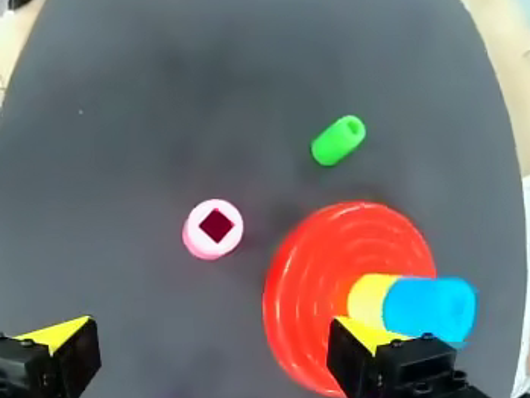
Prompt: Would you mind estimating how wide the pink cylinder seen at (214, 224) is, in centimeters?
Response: about 4 cm

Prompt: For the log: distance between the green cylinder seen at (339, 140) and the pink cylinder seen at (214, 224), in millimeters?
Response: about 120 mm

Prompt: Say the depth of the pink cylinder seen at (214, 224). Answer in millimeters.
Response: about 200 mm

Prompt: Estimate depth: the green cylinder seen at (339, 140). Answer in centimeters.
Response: about 24 cm

